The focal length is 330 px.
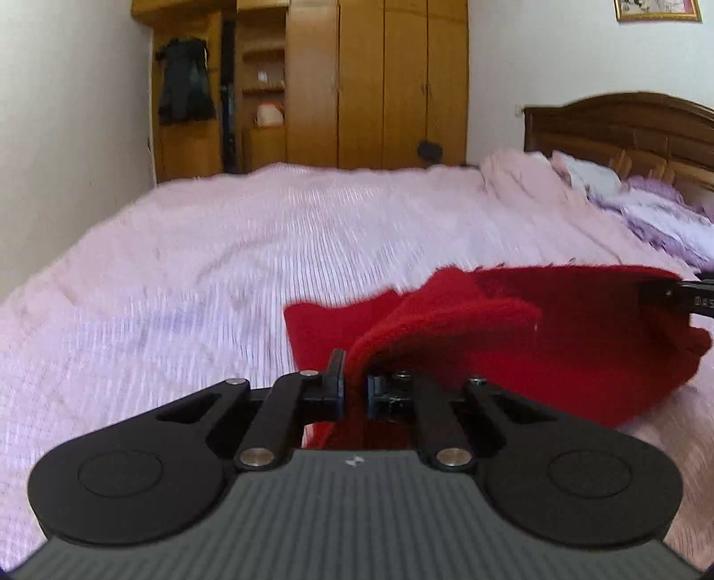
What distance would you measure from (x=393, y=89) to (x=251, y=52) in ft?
4.452

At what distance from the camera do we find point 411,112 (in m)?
2.469

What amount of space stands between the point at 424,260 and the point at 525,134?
1.863 metres

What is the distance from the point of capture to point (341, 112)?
237.6 cm

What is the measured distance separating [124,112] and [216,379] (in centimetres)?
282.9

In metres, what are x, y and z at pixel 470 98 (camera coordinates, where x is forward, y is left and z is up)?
(2.461, -0.965, 1.596)

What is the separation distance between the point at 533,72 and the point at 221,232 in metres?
2.221

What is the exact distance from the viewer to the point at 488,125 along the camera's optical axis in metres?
2.301

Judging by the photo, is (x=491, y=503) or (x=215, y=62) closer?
(x=491, y=503)

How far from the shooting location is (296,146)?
2.433 meters

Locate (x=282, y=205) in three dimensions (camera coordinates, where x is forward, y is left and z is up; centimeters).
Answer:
(84.3, 20.7, 19.9)

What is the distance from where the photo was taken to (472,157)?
8.542 ft

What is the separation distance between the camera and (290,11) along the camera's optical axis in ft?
6.444

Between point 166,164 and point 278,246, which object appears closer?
point 278,246

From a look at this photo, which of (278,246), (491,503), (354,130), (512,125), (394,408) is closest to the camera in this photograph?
(491,503)

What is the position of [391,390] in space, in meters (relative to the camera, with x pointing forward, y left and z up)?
(0.104, -0.010, -0.036)

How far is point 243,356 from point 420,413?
10.71 inches

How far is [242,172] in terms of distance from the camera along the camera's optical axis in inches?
105.15

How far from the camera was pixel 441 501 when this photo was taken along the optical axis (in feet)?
0.154

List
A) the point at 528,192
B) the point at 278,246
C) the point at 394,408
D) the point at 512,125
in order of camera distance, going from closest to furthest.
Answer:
the point at 394,408 → the point at 278,246 → the point at 528,192 → the point at 512,125

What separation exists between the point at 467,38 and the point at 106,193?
3.245 metres

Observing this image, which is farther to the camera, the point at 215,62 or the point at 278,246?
the point at 215,62

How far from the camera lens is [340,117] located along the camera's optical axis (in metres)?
2.387
